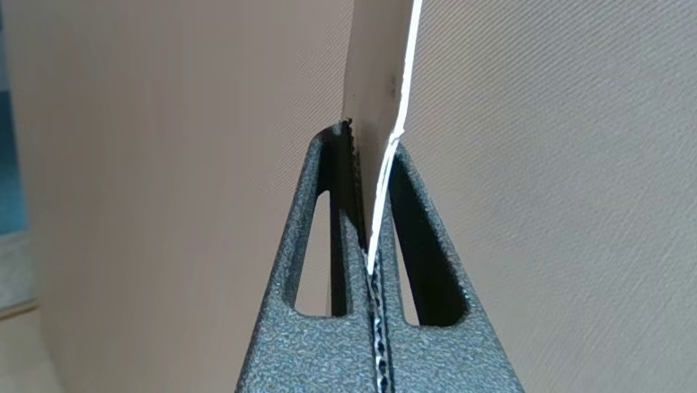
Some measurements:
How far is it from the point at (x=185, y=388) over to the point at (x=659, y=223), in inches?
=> 17.1
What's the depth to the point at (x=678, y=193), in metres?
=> 0.158
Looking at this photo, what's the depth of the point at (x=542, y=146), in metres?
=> 0.184
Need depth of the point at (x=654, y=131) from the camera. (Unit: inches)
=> 6.2
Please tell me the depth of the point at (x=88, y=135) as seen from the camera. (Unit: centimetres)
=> 55.7
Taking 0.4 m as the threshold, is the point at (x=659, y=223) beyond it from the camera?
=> nope
